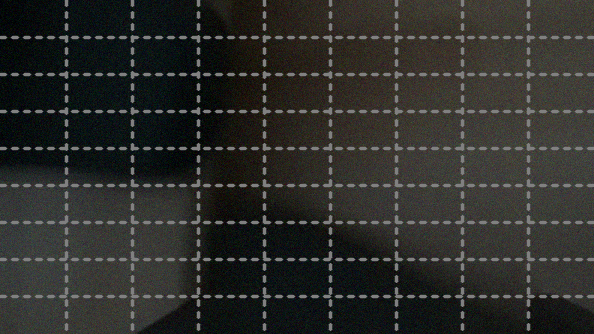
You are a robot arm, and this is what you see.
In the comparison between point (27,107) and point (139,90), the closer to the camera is point (139,90).
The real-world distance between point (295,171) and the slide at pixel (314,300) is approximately 0.060 meters.
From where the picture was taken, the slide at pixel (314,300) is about 0.256 meters away.
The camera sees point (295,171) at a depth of 0.281 meters.
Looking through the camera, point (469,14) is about 0.234 meters away.
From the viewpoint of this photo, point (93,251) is 0.290 meters away.
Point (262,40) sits 0.295 meters from the camera.
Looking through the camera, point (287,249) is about 0.266 meters away.
